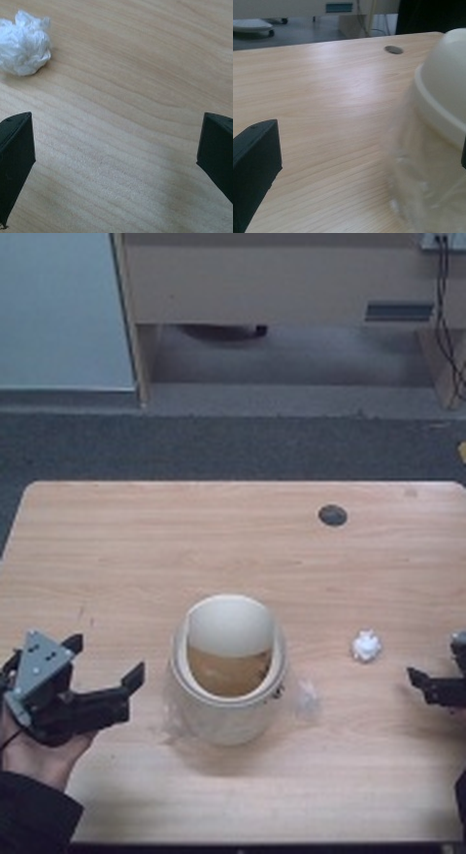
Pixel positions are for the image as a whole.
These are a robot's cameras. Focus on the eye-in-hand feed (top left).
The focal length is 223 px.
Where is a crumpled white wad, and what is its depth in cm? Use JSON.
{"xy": [17, 43], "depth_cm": 12.4}
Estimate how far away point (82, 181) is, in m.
0.115
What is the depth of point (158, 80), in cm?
14.3
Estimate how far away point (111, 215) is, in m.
0.107
